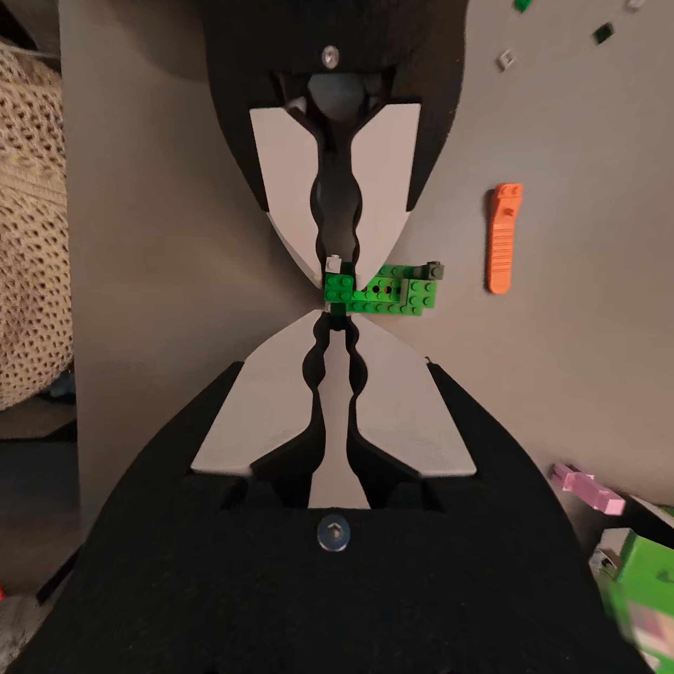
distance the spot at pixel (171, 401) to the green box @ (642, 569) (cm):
37.8
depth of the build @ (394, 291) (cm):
18.6
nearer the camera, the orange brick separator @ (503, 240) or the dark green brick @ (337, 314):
dark green brick
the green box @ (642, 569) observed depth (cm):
21.4
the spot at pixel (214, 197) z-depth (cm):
18.7
